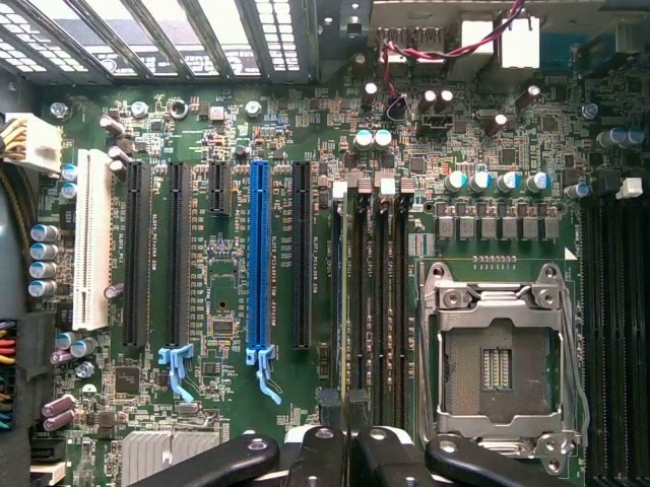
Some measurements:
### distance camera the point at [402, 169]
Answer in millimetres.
202mm

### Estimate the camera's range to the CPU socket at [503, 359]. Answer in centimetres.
19.4cm

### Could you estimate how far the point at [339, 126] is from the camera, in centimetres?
20.3cm

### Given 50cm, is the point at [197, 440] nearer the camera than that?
yes

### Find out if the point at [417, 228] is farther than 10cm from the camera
yes

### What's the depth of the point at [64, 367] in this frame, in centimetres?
19.8cm

